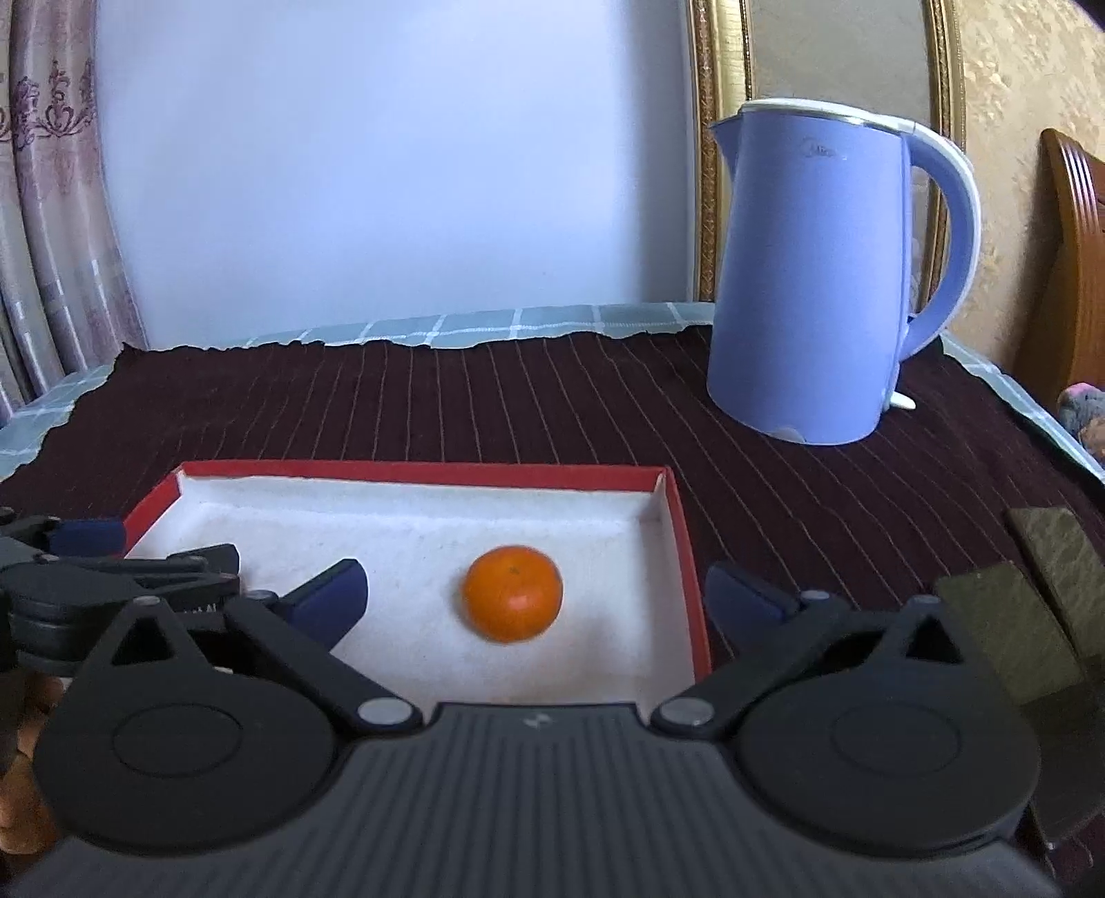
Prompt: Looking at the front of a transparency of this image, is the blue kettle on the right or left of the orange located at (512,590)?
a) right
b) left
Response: a

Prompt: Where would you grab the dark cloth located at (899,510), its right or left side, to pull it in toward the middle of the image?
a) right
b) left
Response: b

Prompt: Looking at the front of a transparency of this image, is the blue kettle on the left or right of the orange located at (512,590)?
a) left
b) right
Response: b

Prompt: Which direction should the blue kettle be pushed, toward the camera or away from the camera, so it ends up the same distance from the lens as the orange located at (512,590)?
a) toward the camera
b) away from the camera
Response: a

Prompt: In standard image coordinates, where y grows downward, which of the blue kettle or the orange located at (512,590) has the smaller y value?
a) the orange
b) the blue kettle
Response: b

